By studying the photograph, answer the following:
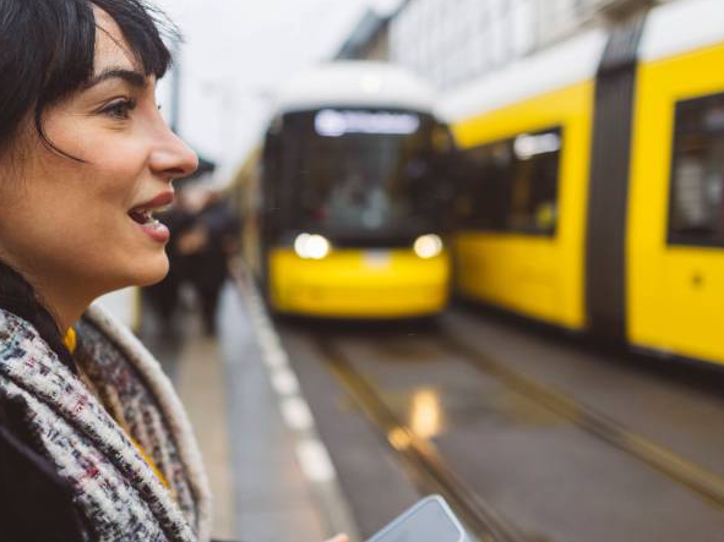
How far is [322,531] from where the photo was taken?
154 inches

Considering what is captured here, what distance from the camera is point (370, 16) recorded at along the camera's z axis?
51189mm

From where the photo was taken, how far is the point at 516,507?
4239 millimetres

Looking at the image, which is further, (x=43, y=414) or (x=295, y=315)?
(x=295, y=315)

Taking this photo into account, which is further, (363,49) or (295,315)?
(363,49)

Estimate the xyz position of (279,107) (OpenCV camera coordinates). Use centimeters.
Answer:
(-100, -200, 964)

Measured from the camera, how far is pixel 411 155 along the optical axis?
30.8 ft

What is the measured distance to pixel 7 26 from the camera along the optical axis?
926mm

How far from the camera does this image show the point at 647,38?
22.2 feet

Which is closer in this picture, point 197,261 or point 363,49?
point 197,261

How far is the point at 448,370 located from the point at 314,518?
3.72 metres

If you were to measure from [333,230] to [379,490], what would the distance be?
5.11m

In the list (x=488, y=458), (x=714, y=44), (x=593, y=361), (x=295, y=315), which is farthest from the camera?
(x=295, y=315)

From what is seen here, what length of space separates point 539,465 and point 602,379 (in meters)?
2.37

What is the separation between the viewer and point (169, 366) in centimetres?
787

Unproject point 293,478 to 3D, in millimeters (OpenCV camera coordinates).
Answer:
(-401, 1212, 4665)

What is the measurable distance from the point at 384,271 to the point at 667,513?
18.1 feet

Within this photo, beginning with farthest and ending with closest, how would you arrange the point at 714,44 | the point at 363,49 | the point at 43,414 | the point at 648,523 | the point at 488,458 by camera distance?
the point at 363,49 → the point at 714,44 → the point at 488,458 → the point at 648,523 → the point at 43,414

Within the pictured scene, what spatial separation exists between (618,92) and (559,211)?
1.51 meters

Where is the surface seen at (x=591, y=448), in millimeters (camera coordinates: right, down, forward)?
(1463, 1134, 5174)

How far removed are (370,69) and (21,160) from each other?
9279 mm

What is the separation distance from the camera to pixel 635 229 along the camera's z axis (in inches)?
276

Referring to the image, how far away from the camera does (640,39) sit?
22.5 feet
